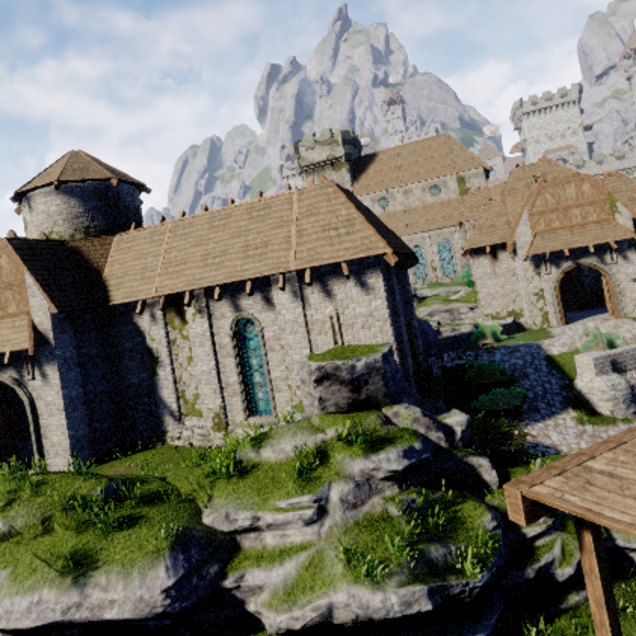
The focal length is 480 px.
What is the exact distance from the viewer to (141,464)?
17.5m

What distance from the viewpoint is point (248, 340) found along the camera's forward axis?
18.8 m

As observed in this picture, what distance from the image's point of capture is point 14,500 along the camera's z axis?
40.0 ft

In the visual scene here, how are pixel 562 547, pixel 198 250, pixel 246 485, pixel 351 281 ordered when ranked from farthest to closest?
pixel 198 250
pixel 351 281
pixel 562 547
pixel 246 485

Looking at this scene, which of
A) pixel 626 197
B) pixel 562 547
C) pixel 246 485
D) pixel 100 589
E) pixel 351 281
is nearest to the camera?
pixel 100 589

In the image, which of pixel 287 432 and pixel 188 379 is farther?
pixel 188 379

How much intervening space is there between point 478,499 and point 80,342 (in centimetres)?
1510

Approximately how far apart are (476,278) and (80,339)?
89.1ft

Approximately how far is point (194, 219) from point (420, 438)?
12787 mm

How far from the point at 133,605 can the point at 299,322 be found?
9.77 metres

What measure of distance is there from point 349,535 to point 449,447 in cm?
452

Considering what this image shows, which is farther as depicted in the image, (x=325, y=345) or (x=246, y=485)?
(x=325, y=345)

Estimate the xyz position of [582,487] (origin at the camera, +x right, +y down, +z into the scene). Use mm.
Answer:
(3887, 2452, 7787)

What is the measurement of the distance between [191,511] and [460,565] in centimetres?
633

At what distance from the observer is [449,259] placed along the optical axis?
5350cm

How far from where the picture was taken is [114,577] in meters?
10.4

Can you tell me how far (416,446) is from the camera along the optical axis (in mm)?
13007

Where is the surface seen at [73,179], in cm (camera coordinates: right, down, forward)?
(-1117, -636, 2071)

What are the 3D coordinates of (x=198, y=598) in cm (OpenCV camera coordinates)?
(-257, 584, 1070)

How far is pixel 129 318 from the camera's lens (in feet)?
65.5

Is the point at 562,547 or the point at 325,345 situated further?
the point at 325,345

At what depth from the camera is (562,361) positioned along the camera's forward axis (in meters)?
25.6

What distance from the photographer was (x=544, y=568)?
1301 centimetres
